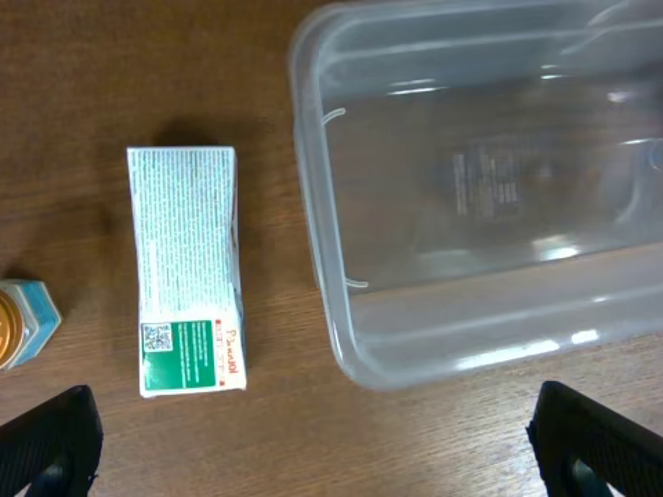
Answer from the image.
Would panning the wrist camera slightly right bring the white-and-green carton at [183, 178] nearer the image centre?
[A] yes [B] no
Answer: B
To move the white-and-green carton at [183, 178] off the picture by the shortest route, should it be slid right or left?
[A] right [B] left
Answer: B
